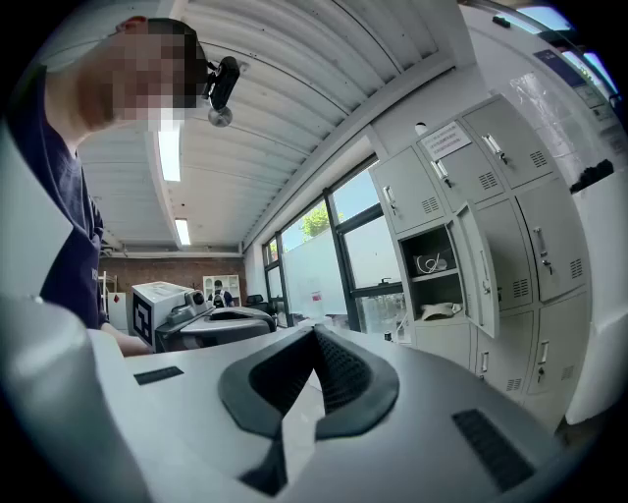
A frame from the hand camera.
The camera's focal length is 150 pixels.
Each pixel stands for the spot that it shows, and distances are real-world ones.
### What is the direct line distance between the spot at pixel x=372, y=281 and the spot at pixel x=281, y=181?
6.5 feet

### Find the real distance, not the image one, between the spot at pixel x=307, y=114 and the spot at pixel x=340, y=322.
8.4 feet

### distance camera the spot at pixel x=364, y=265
5.5 feet

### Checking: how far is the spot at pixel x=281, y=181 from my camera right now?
7.2 feet

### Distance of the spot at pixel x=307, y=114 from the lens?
4.1 feet

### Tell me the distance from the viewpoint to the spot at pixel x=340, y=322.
6.2 feet

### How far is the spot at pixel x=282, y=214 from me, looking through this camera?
8.7 feet

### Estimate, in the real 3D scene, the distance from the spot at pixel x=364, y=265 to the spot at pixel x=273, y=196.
6.5 feet

